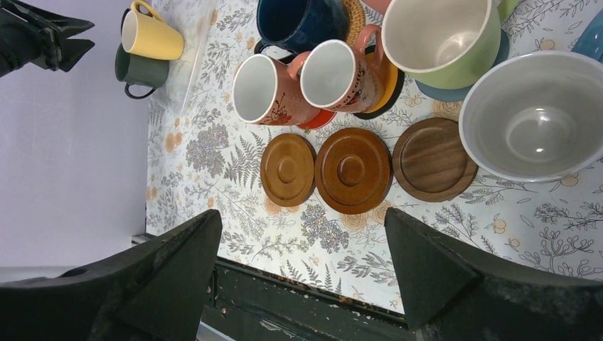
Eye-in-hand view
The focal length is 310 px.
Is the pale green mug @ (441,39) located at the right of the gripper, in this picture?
Yes.
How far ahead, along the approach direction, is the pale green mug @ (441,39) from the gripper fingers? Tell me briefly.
227 mm ahead.
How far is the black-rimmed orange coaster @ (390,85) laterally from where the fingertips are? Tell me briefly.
It comes to 102 mm right.
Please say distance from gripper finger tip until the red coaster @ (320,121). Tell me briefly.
It measures 294 mm.
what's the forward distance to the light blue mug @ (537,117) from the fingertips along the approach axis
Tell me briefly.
That'd be 130 mm.
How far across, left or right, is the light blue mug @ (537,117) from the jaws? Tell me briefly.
For the light blue mug @ (537,117): 207 mm right.
